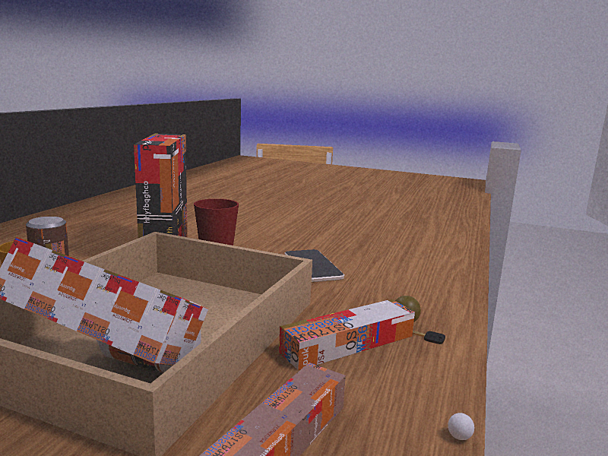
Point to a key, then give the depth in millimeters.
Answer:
[432, 337], 754 millimeters

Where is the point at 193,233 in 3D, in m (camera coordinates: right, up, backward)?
(-0.248, -0.013, -1.186)

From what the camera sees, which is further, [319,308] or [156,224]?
[156,224]

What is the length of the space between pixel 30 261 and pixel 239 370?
0.270 metres

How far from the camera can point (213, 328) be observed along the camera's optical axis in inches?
29.51

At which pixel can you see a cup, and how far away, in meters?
[216,220], 0.985 meters

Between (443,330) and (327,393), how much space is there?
0.990ft

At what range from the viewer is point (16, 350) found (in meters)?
0.533

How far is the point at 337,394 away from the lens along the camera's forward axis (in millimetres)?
567

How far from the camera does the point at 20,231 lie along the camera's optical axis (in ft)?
3.757

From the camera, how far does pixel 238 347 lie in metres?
0.627

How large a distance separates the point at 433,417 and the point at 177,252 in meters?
0.521

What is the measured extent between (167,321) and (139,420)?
95mm

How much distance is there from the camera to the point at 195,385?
54.6 centimetres

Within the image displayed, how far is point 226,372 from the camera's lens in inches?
23.89

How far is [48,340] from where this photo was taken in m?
0.698

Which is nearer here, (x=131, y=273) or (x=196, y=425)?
(x=196, y=425)

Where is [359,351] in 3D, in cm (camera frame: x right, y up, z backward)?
(7.5, -16.6, -71.0)

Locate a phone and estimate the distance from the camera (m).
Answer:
(319, 265), 1.001 m

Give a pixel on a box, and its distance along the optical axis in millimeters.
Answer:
(100, 303), 552 millimeters

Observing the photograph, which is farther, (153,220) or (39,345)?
(153,220)
